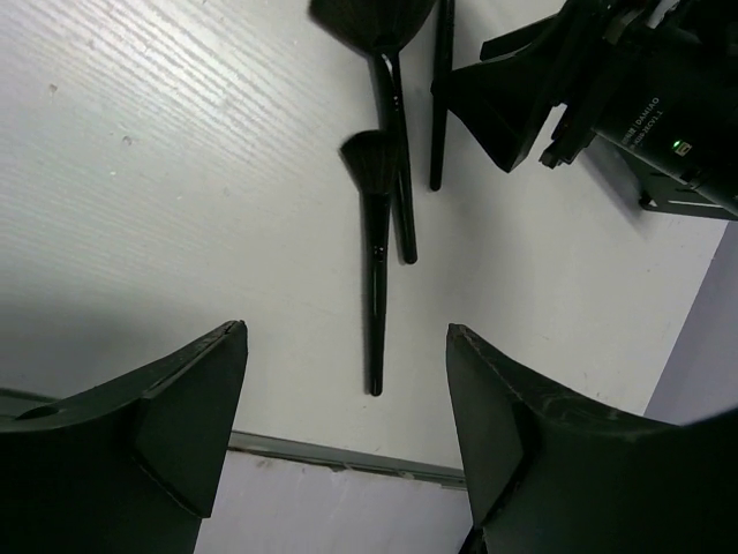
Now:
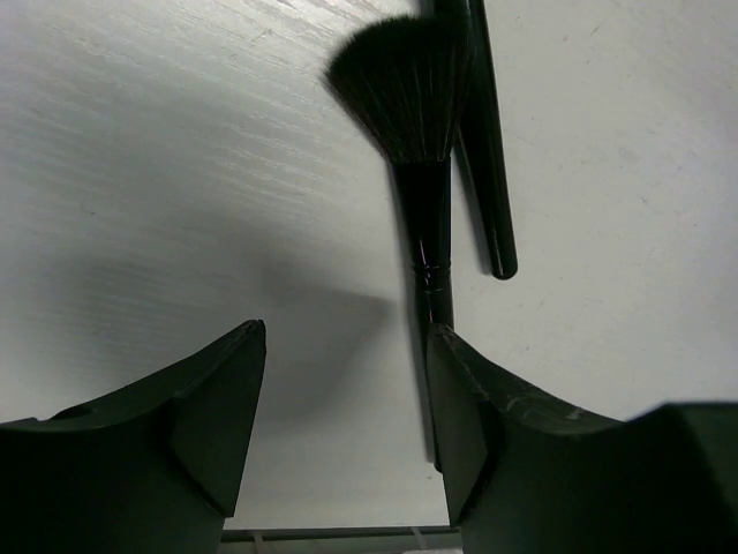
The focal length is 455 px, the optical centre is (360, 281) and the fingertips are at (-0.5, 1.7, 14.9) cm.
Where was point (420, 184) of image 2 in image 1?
[377, 204]
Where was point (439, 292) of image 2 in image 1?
[382, 263]
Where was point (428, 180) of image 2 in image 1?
[381, 203]
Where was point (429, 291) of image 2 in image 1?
[377, 260]
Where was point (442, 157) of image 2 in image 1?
[388, 192]
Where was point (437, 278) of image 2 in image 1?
[382, 255]
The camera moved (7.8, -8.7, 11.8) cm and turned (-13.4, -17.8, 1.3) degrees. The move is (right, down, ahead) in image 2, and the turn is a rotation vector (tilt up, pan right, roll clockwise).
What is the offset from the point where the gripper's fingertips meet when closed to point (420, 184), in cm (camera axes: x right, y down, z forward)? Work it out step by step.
In image 1: (377, 204)
Lens distortion: small
Corrected for the turn = (377, 204) rotated by (13.4, 17.8, -1.3) degrees = (529, 76)
Shift in x = 529 - 420 = 109 px
Pixels from centre = 529 - 360 = 169 px
Depth = (focal length · move right - pixels from centre · move ahead) / shift = (455 · 7.8 - 169 · 11.8) / 109 = (3549 - 1994.2) / 109 = 1554.8 / 109 = 14.3 cm
Right of the camera = (x - centre x) · depth / focal length = (420 - 360) · 14.3 / 455 = 1.9 cm
Down from the camera = (y - centre y) · depth / focal length = (184 - 281) · 14.3 / 455 = -3.0 cm
From the fingertips = (right, down, depth) - fingertips = (1.9, -3.0, 14.3) - (-0.5, 1.7, 14.9) = (2.4, -4.7, -0.6) cm
Would closing now pinch that exact spot? no
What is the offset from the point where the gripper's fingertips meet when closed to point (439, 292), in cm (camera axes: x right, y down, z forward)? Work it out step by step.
In image 1: (382, 263)
Lens distortion: small
Corrected for the turn = (382, 263) rotated by (13.4, 17.8, -1.3) degrees = (534, 145)
Shift in y = 145 - 292 = -147 px
Pixels from centre = 145 - 281 = -136 px
Depth = (focal length · move down - pixels from centre · move ahead) / shift = (455 · (-8.7) - (-136) · 11.8) / (-147) = (-3958.5 - (-1604.8)) / (-147) = -2353.7 / (-147) = 16.0 cm
Right of the camera = (x - centre x) · depth / focal length = (439 - 360) · 16.0 / 455 = 2.8 cm
Down from the camera = (y - centre y) · depth / focal length = (292 - 281) · 16.0 / 455 = 0.4 cm
From the fingertips = (right, down, depth) - fingertips = (2.8, 0.4, 16.0) - (-0.5, 1.7, 14.9) = (3.3, -1.3, 1.1) cm
Would closing now pinch that exact spot? no
